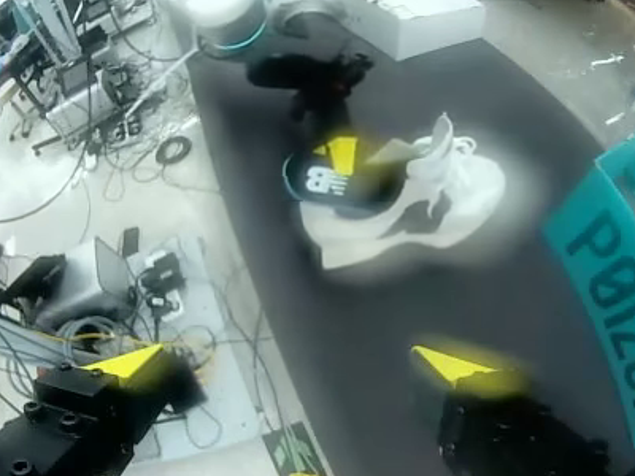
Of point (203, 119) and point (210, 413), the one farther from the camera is point (210, 413).
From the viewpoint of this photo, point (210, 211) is 136.8 cm away.
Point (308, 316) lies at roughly 39.4 cm from the camera.
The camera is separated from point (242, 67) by 64.1 cm.
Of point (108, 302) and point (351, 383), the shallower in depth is point (351, 383).
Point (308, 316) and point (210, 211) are 108.9 cm apart.
